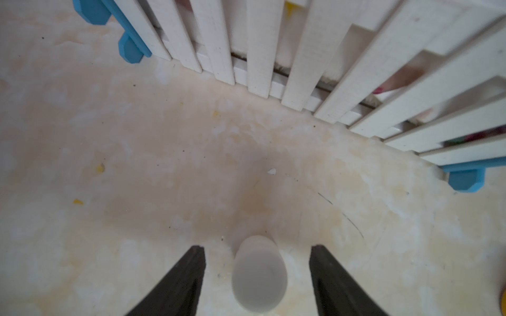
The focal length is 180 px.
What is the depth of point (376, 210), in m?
0.147
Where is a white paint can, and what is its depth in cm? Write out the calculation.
Position in the image: (258, 276)
Edges: (232, 273), (287, 273)
Size in pixels = 287 − 232 = 55 px
Physical size ≈ 3.3 cm
Depth = focal length × physical size ÷ size in pixels = 180 × 3.3 ÷ 55 = 10.8 cm
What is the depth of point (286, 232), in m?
0.141
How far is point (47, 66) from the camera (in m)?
0.160
